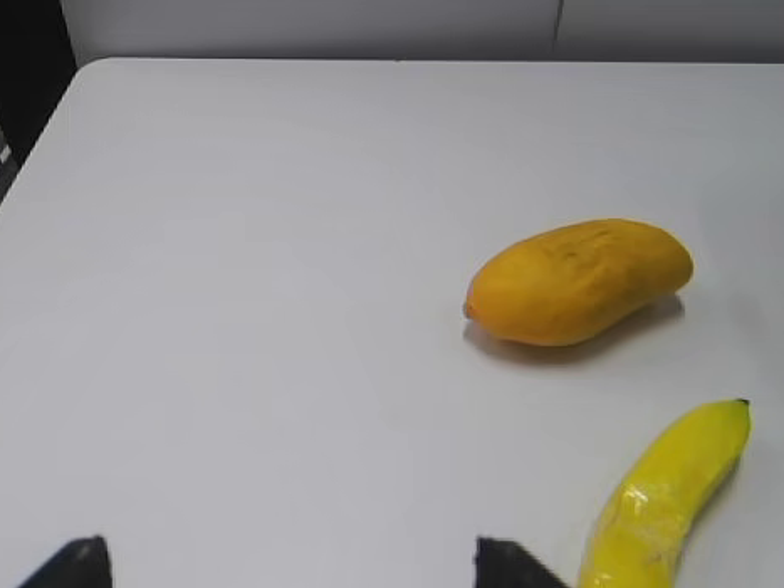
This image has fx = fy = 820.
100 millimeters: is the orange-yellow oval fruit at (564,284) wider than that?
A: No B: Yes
A
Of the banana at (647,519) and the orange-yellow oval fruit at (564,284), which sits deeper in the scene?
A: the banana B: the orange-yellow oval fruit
B
